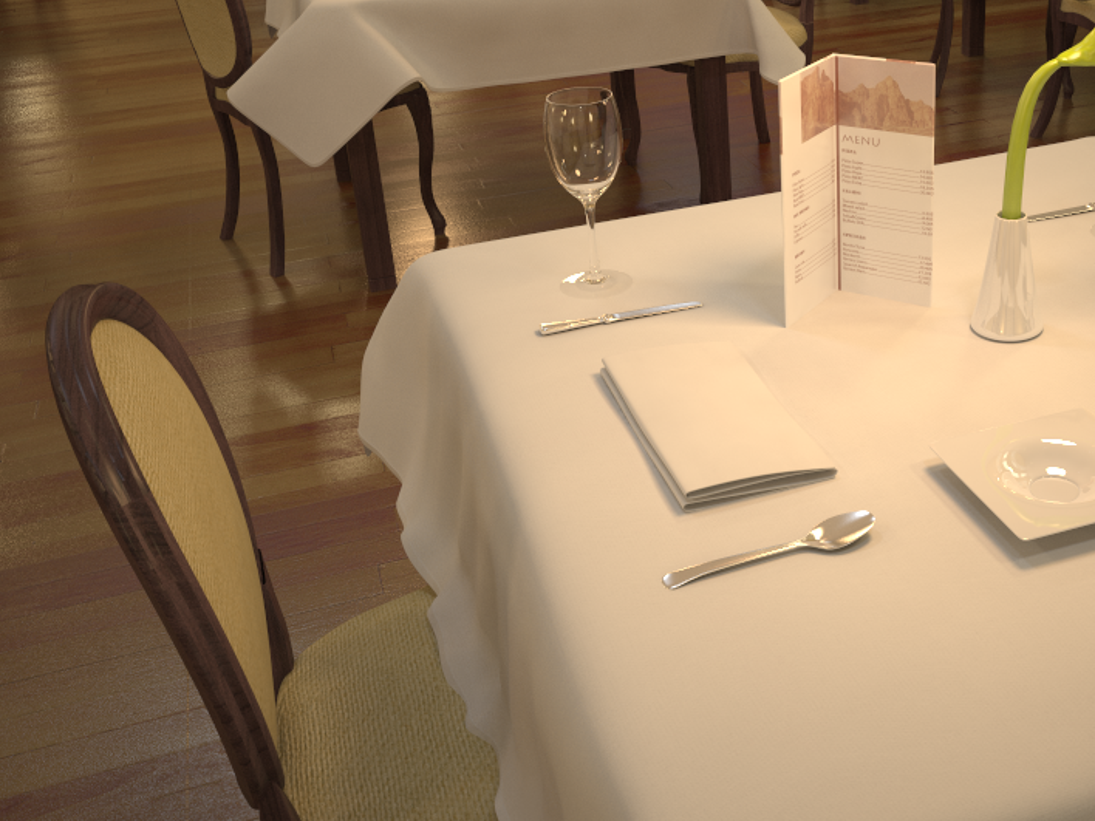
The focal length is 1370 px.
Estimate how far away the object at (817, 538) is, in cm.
109.4
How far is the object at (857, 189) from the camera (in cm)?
147.4
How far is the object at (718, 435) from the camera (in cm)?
129.2
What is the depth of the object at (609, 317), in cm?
151.4
